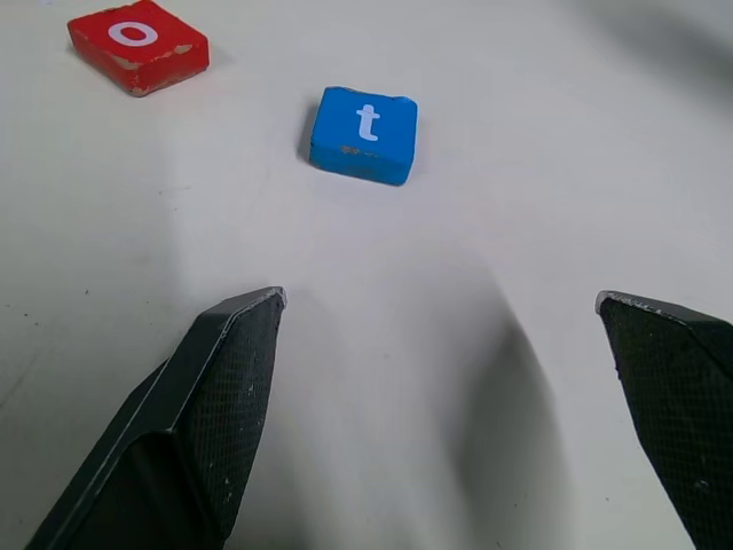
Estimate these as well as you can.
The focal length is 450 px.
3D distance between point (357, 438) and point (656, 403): 5.7 centimetres
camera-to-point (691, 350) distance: 7.0 centimetres
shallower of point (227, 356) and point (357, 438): point (227, 356)
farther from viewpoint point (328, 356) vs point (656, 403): point (328, 356)
